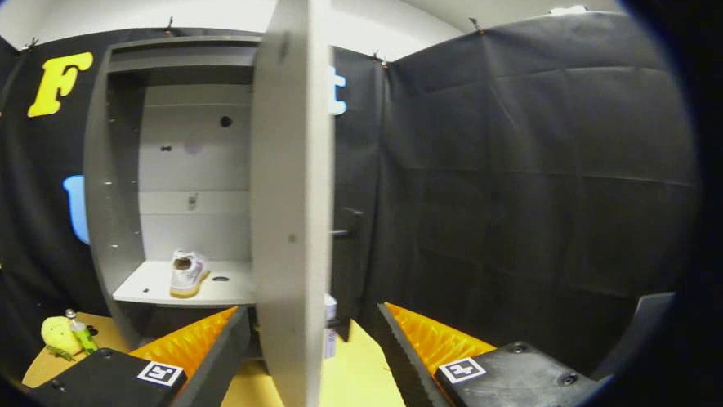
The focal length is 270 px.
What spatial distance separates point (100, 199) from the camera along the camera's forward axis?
1.080ft

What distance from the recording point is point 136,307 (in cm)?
43.7

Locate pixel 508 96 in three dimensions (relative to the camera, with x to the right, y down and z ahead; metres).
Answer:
(0.490, -0.376, 0.702)

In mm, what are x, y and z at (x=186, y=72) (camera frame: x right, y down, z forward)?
(-375, -340, 434)

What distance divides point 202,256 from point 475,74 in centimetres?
111.9

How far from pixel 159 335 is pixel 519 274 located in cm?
100.1

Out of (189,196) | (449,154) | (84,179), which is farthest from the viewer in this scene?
(449,154)

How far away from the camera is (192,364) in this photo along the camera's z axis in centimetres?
7.4

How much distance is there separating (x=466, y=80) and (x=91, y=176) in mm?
1104

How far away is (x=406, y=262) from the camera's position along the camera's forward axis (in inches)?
40.28

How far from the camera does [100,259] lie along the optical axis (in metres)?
0.315

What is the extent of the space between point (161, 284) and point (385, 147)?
992 millimetres

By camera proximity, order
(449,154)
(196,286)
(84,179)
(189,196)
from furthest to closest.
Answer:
1. (449,154)
2. (189,196)
3. (196,286)
4. (84,179)

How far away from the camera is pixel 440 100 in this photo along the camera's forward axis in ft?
2.967

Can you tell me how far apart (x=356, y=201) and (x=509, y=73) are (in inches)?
31.84

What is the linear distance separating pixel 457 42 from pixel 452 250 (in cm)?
88.6

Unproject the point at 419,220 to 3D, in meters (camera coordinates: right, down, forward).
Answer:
(0.219, 0.072, 0.989)

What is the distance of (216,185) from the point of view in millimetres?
660

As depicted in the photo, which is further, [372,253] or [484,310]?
[372,253]

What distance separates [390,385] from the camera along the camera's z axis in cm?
52.5

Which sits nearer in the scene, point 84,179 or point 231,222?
point 84,179

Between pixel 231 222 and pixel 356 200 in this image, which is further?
pixel 356 200

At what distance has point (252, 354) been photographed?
0.481 m
